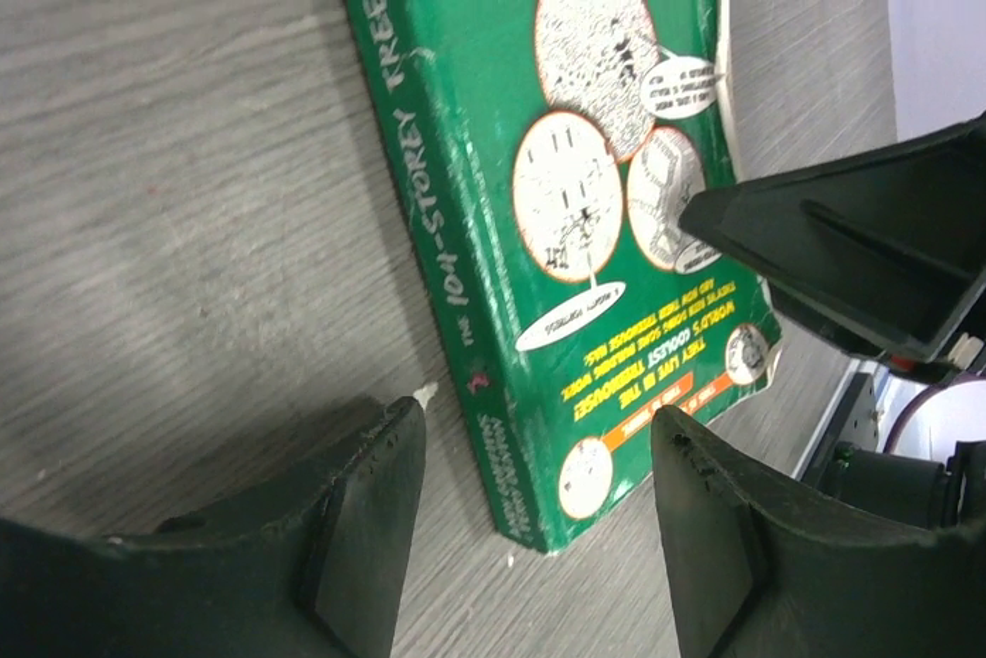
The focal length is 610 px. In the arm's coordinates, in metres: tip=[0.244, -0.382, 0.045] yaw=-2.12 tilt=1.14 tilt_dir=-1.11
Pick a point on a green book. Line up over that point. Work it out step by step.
Green book: pixel (552, 99)
Where the gripper would land: (503, 413)
Error right in the picture ≈ 0.008 m
Error up in the picture ≈ 0.080 m
Picture right, in the arm's axes = (cos(yaw), sin(yaw)) = (cos(-2.12), sin(-2.12)) = (-0.522, -0.853)
Picture up, in the arm's axes = (-sin(yaw), cos(yaw)) = (0.853, -0.522)
Move = error right × picture right + error up × picture up = 0.008 × (-0.522, -0.853) + 0.080 × (0.853, -0.522) = (0.064, -0.049) m
New position = tip + move = (0.244, -0.382) + (0.064, -0.049) = (0.308, -0.431) m
Distance to move = √(0.064² + (-0.049)²) = 0.081 m
Lined up before the move (within 0.02 m)? 0.081 ≥ 0.02, so no
